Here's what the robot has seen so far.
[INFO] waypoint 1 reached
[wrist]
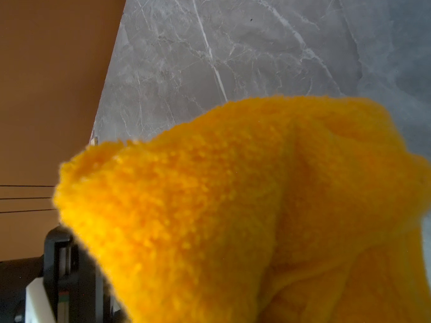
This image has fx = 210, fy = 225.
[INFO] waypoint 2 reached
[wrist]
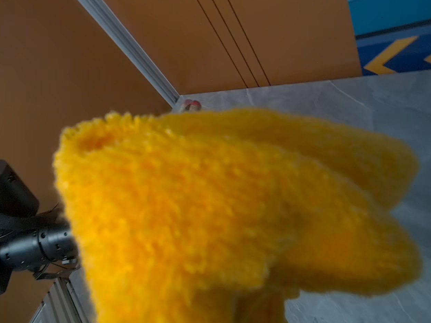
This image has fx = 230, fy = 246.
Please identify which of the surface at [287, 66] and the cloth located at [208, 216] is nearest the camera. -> The cloth located at [208, 216].
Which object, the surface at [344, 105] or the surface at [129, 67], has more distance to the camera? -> The surface at [129, 67].
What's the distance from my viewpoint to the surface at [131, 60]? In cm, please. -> Approximately 78.1 cm.
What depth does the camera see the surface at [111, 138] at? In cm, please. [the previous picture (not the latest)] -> Approximately 55.9 cm.
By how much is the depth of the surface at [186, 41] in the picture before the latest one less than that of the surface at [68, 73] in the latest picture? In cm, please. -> 21.4 cm.
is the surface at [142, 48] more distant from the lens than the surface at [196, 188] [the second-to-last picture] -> Yes.
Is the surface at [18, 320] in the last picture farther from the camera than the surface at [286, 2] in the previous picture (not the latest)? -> Yes.
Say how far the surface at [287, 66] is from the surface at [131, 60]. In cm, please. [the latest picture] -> Approximately 52.2 cm.
